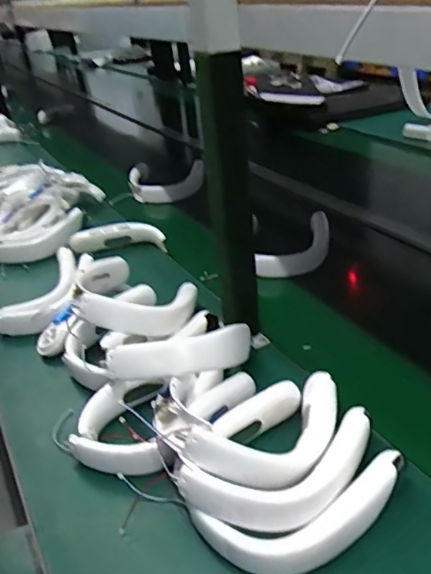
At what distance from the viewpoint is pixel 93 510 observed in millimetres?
560

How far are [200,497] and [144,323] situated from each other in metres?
0.300

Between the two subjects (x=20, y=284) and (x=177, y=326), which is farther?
(x=20, y=284)

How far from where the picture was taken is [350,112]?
1.803m

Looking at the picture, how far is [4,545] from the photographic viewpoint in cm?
84.2

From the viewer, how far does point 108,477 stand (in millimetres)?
593

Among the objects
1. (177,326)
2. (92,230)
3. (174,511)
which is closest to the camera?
(174,511)

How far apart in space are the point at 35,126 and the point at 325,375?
70.94 inches

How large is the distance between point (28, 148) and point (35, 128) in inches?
3.20

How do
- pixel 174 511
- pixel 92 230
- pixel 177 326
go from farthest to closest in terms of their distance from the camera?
pixel 92 230
pixel 177 326
pixel 174 511

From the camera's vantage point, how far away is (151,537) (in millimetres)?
519

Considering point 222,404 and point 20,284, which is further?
point 20,284

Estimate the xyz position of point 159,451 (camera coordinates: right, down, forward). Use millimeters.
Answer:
(-62, 186, 574)

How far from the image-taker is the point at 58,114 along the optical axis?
225.7 cm

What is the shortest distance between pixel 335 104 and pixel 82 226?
107.2 cm

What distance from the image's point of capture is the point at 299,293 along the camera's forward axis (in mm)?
972

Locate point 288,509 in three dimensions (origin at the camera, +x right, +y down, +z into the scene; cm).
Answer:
(6.8, 20.6, 46.5)

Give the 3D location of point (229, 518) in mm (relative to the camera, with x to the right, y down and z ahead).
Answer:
(13, 216, 468)

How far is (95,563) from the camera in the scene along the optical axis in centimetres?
50.5

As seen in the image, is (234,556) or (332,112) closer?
(234,556)

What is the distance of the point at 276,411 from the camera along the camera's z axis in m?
0.612

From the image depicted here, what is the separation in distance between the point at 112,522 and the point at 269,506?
0.602ft

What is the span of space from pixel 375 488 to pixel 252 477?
0.119 m
